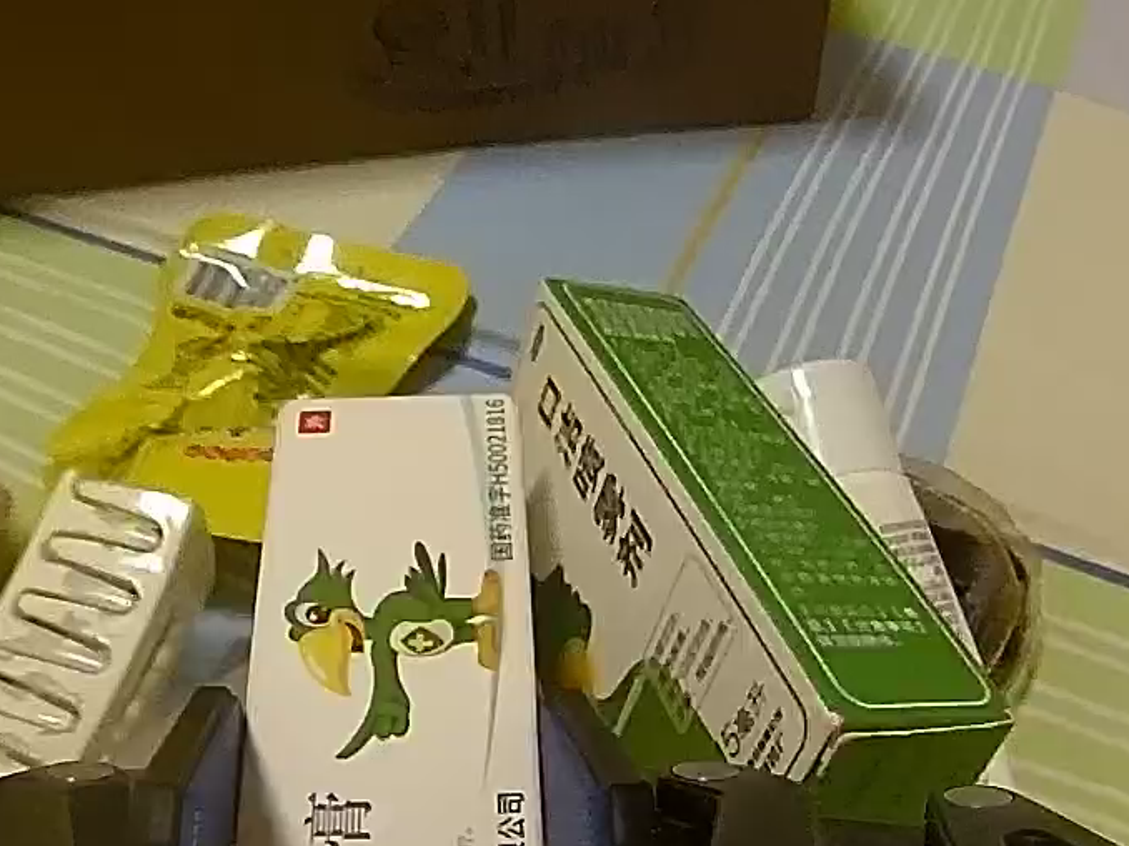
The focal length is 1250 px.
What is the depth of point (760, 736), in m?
0.134
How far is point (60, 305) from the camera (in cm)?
31.9
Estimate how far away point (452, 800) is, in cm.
13.5
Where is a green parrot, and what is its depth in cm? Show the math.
Pixel: (413, 623)
Edges: (307, 665), (499, 590)
Size in pixels = sqrt((499 - 307)^2 + (665 - 590)^2) = 206 px
Actual size ≈ 2.5 cm
Distance from the camera = focal length * actual size / size in pixels = 1250 * 2.5 / 206 = 15.2 cm
